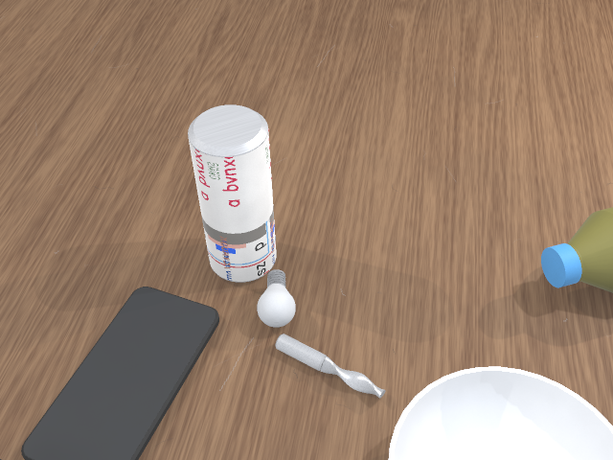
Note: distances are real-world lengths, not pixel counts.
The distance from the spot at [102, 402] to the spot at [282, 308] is 13.4 cm.
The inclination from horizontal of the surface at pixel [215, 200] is 90°.
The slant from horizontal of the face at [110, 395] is 0°.
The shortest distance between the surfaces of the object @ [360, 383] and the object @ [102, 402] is 4.7 cm.
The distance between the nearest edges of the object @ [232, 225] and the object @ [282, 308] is 0.9 cm.
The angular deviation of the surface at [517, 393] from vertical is 28°.
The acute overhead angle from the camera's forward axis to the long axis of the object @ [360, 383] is 58°.
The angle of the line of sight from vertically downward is 44°.
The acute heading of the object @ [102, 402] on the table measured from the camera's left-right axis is 68°.
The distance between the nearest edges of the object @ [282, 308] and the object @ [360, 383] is 0.7 cm.
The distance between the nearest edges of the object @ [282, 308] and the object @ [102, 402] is 2.9 cm.
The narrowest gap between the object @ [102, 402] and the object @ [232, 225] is 2.9 cm.
